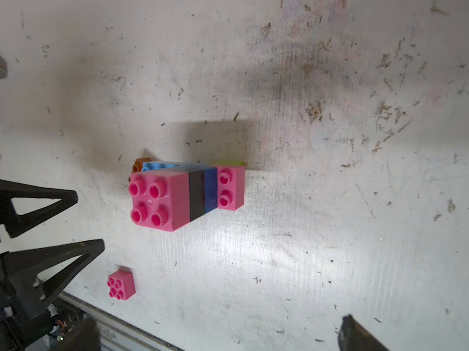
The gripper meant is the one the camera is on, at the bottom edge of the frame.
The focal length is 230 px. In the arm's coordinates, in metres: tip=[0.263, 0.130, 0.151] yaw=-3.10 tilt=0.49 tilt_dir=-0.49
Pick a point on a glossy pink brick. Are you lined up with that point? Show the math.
Glossy pink brick: pixel (230, 174)
Going straight down, the gripper lands at: (284, 226)
Offset right in the picture ≈ -0.035 m
Offset up in the picture ≈ 0.050 m
Picture right, in the arm's axes = (cos(yaw), sin(yaw)) = (cos(-3.10), sin(-3.10)) = (-0.999, -0.042)
Picture up, in the arm's axes = (-sin(yaw), cos(yaw)) = (0.042, -0.999)
Move = offset right · picture right + offset up · picture up = -0.035 · (-0.999, -0.042) + 0.050 · (0.042, -0.999) = (0.037, -0.048) m
New position = tip + move = (0.263, 0.130) + (0.037, -0.048) = (0.300, 0.082) m
Length of the move = √(0.037² + (-0.048)²) = 0.061 m
Lined up (within 0.02 m)? 0.061 ≥ 0.02, so no
